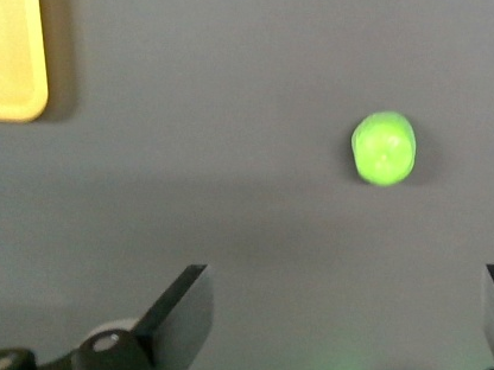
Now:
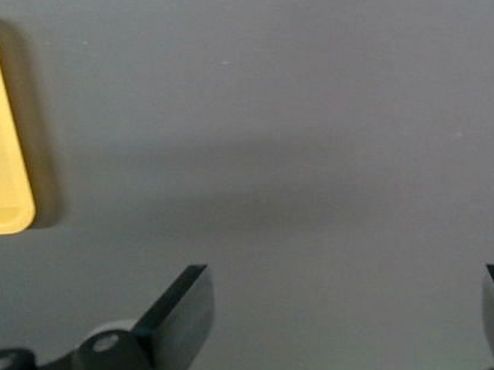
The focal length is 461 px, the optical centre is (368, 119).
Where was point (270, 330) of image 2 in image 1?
[283, 271]
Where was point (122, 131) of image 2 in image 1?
[153, 21]
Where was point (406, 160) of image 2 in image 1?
[459, 88]
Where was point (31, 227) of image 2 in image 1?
[40, 118]
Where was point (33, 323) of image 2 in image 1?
[27, 232]
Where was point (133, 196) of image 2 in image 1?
[154, 97]
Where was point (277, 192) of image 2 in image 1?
[312, 110]
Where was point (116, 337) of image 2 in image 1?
on the gripper
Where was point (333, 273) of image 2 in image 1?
[361, 211]
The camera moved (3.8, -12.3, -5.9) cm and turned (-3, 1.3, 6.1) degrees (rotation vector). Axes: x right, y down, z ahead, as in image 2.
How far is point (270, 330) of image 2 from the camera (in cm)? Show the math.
Match in image 1: (283, 271)
Lens distortion: small
Corrected for the turn = (283, 271) rotated by (3, -1.3, -6.1) degrees = (289, 254)
Shift in y = 254 - 330 = -76 px
Pixels from centre = 254 - 119 = 135 px
Depth = (focal length · move down - pixels from centre · move ahead) / shift = (461 · (-12.3) - 135 · (-5.9)) / (-76) = (-5670.3 - (-796.5)) / (-76) = -4873.8 / (-76) = 64.1 cm
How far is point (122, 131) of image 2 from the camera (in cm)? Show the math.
Match in image 1: (153, 21)
Lens distortion: small
Corrected for the turn = (153, 21) rotated by (3, -1.3, -6.1) degrees = (127, 19)
Shift in y = 19 - 131 = -112 px
Pixels from centre = 19 - 119 = -100 px
Depth = (focal length · move down - pixels from centre · move ahead) / shift = (461 · (-12.3) - (-100) · (-5.9)) / (-112) = (-5670.3 - 590) / (-112) = -6260.3 / (-112) = 55.9 cm
